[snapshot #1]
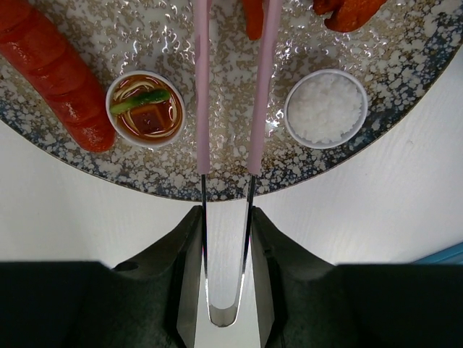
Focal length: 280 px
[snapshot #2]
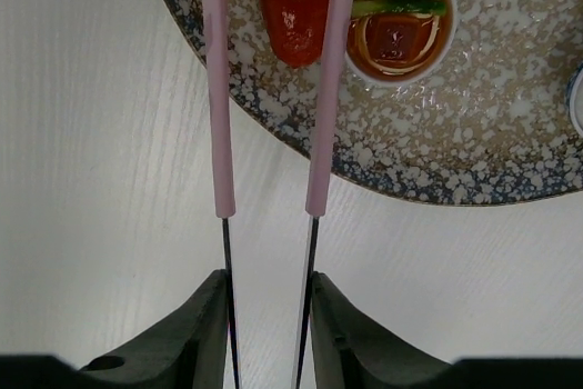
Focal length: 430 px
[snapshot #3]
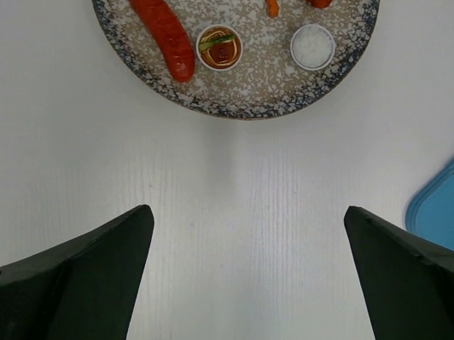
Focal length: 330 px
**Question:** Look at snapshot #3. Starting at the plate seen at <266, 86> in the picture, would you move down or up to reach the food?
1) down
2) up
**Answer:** 2)

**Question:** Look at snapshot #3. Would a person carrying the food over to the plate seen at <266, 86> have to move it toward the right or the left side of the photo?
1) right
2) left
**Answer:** 1)

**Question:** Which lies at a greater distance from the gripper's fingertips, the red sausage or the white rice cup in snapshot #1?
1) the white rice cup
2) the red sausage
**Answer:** 2)

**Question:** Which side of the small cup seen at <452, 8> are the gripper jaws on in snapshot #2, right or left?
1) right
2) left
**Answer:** 2)

